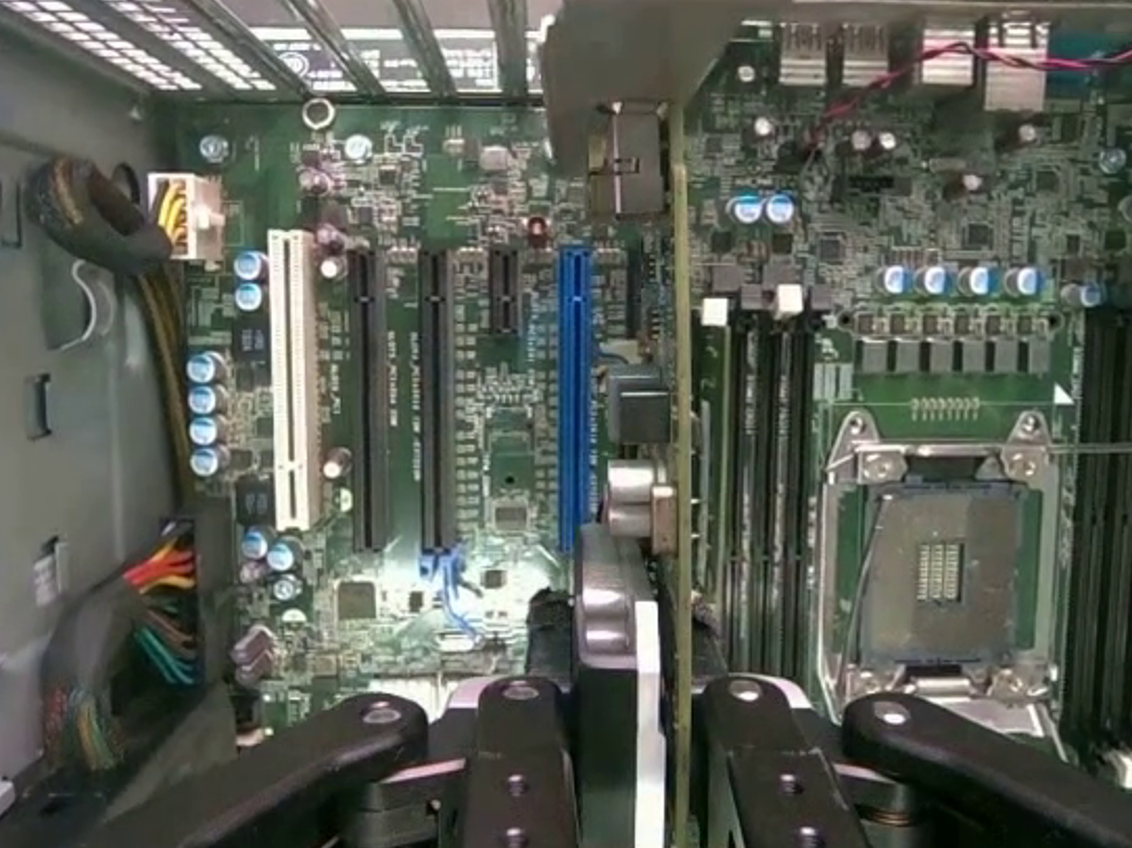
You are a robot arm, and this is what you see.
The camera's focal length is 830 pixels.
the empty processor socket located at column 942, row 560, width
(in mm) 47 mm
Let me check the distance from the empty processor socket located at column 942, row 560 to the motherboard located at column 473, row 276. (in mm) 171 mm
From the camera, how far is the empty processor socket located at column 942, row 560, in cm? 25.7 cm
